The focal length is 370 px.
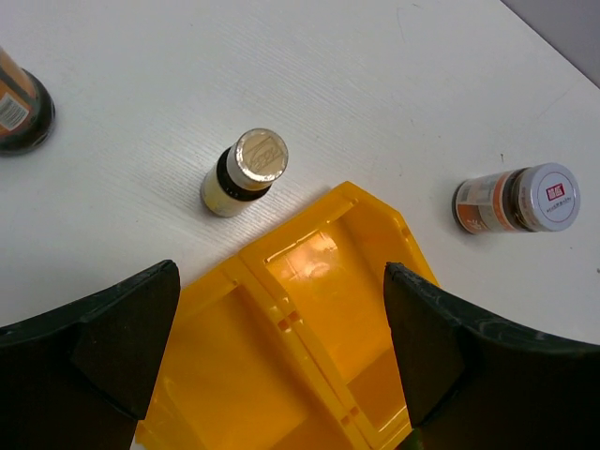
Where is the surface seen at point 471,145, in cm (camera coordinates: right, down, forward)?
(20.1, -9.4, 41.3)

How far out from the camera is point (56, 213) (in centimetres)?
28.6

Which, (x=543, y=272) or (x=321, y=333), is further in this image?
(x=543, y=272)

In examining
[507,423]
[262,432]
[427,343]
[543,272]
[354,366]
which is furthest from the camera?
[543,272]

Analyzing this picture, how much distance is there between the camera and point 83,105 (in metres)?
0.296

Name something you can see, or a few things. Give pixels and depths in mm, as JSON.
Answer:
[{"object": "small gold-capped bottle", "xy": [246, 171], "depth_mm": 181}, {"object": "dark orange-labelled bottle", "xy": [19, 107], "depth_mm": 233}, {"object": "silver-purple-capped jar", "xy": [520, 199], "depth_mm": 322}]

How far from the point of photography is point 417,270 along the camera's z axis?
299 millimetres

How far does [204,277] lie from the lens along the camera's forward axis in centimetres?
28.8

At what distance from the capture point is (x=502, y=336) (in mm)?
73

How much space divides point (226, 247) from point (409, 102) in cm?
24.6

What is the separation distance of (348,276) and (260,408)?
0.144m

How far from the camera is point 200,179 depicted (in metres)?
0.321

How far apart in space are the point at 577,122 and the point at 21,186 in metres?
0.614

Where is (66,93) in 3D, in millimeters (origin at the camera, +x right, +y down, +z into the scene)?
(-182, -108, 292)

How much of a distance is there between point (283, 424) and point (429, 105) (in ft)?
1.164

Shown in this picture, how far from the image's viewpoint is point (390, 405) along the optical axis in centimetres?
29.6

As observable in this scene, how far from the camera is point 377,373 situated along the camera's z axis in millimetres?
341
